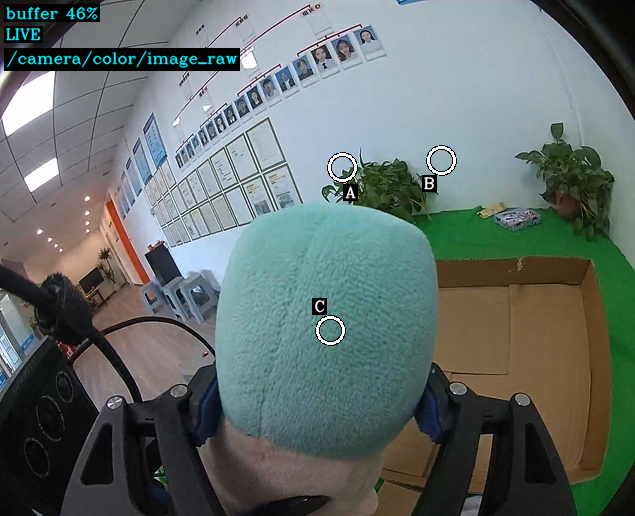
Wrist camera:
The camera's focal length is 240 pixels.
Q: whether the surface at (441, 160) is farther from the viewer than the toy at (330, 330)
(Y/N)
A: Y
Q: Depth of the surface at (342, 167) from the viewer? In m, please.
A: 1.62
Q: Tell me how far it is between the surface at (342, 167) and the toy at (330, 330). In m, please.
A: 1.73
